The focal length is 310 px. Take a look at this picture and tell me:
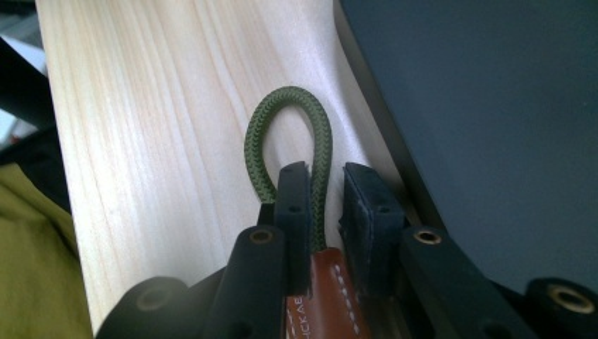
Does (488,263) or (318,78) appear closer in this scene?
(488,263)

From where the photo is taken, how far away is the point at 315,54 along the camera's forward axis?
0.419 feet

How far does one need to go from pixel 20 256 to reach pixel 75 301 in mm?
41

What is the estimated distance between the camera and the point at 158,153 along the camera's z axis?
0.130 meters

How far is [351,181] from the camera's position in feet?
0.285

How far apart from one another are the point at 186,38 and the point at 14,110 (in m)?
0.305

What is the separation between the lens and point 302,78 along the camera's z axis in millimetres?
126

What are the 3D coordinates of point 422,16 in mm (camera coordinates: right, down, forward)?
(50, -61, 122)

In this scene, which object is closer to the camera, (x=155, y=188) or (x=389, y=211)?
(x=389, y=211)

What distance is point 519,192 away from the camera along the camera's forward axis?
0.105 m

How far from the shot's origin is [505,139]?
109 mm

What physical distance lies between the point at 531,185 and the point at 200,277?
123 mm

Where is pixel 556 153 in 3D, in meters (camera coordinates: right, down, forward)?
(0.089, -0.005, 0.105)

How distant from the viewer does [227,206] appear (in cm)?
12.0

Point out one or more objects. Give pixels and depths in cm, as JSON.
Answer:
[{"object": "black tray", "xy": [485, 106], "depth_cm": 11.2}, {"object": "table", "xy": [161, 119], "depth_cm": 13.3}]

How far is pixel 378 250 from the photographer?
0.074 m

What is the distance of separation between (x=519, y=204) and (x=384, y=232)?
0.210ft

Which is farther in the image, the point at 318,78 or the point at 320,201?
the point at 318,78
